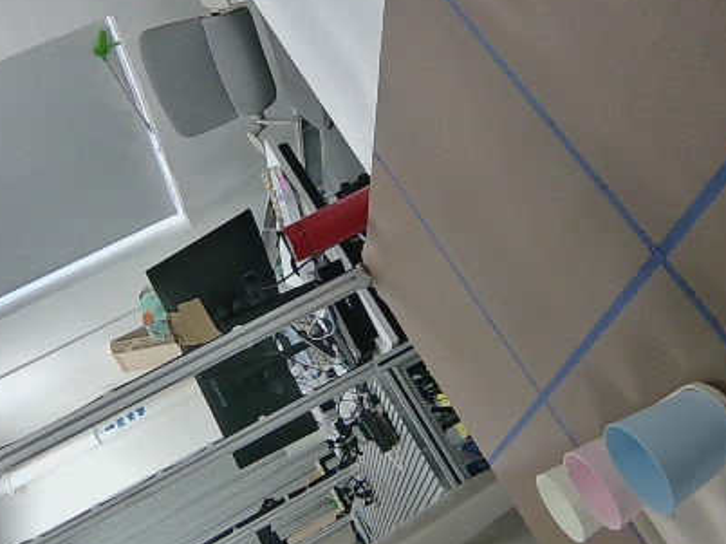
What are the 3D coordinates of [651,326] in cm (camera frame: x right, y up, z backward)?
(24.1, -4.5, -71.7)

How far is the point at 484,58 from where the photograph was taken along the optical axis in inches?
29.43

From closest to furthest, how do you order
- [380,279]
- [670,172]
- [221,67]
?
[670,172]
[380,279]
[221,67]

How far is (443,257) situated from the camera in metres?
1.106

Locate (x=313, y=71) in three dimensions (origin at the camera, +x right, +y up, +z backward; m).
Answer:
(-0.095, 0.386, -1.587)

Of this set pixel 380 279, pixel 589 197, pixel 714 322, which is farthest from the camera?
pixel 380 279

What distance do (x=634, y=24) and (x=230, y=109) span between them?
2.735 metres

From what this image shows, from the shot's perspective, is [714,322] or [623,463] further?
[623,463]

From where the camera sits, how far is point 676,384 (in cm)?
72.8

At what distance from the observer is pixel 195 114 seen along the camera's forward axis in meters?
3.097

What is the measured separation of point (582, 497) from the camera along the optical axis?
824mm

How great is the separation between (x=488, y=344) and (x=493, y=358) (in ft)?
0.083

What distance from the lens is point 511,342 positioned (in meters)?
1.026

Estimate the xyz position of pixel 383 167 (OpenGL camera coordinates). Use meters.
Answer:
(0.028, 0.145, -1.150)

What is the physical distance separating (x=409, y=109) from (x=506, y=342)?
1.025 ft

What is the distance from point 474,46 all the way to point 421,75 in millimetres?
138

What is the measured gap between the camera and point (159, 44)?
2929 millimetres

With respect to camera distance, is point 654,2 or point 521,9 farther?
point 521,9

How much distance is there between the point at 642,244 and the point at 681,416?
5.30 inches

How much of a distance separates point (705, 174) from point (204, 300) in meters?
1.842

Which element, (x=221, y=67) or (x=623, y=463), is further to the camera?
(x=221, y=67)

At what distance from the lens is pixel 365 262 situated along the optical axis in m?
1.486

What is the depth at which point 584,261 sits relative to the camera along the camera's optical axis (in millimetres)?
764
